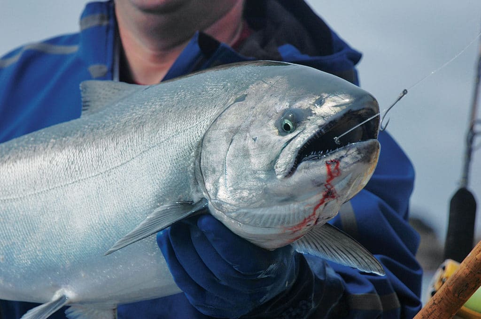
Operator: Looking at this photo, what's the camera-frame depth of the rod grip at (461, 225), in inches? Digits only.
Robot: 60.2
